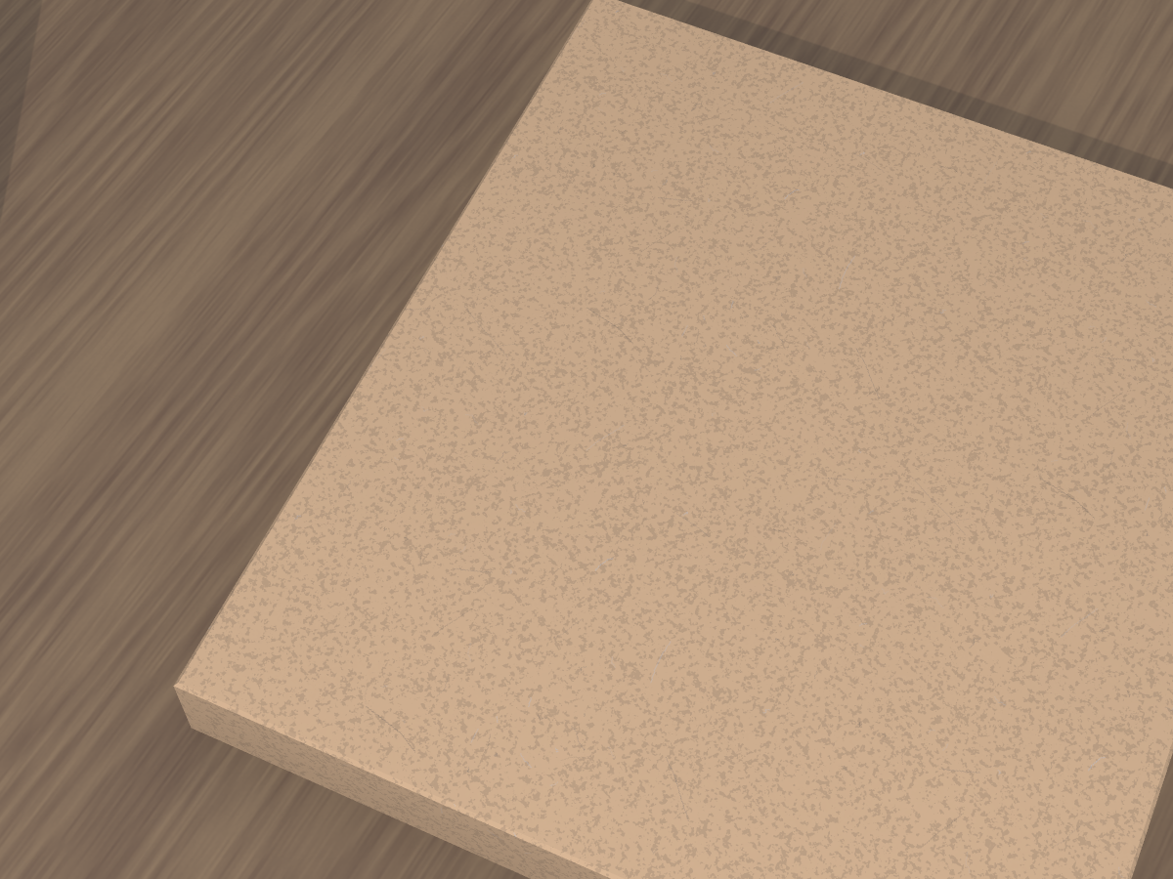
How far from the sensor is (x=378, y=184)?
0.505 meters

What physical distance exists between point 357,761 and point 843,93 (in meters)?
0.203

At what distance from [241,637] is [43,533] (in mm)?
67

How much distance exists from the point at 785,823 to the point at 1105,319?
0.142m

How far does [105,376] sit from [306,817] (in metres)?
0.122

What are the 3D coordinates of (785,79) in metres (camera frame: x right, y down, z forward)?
(0.048, -0.087, 0.492)

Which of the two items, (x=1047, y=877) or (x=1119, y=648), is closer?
(x=1047, y=877)

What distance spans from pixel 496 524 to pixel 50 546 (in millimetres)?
103

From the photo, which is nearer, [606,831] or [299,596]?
[606,831]

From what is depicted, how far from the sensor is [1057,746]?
15.89 inches

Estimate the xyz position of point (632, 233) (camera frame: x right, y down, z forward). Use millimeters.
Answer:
(11, -47, 468)

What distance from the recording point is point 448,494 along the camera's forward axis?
433 millimetres

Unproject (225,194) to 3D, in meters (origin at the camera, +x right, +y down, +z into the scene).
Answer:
(-0.090, -0.061, 0.503)

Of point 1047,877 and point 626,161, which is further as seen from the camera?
point 626,161

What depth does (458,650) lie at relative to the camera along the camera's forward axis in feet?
1.358

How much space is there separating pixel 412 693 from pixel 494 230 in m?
0.117

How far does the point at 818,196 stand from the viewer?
47.4cm

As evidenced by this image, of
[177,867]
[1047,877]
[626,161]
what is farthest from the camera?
[626,161]

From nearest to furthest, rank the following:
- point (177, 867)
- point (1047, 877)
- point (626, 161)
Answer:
point (1047, 877) < point (177, 867) < point (626, 161)

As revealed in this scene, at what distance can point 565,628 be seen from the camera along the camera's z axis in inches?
16.40

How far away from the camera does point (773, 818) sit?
396mm

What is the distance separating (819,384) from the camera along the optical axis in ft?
1.467

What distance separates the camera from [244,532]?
45.4 centimetres
